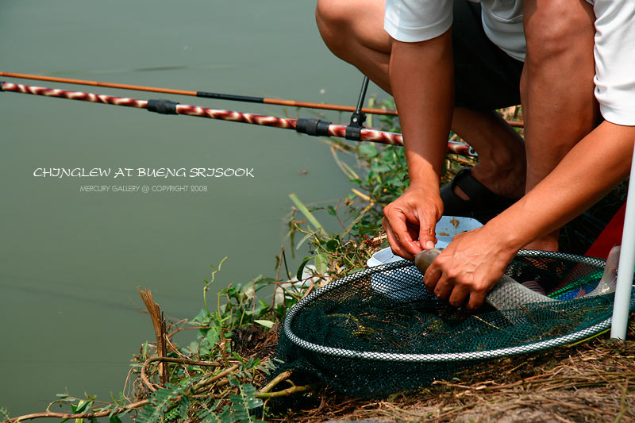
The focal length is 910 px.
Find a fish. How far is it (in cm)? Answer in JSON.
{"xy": [522, 292], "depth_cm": 115.7}
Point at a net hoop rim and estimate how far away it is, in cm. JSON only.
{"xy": [447, 355], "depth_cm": 106.2}
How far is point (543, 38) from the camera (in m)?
1.158
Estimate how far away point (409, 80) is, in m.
1.352
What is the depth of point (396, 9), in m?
1.343
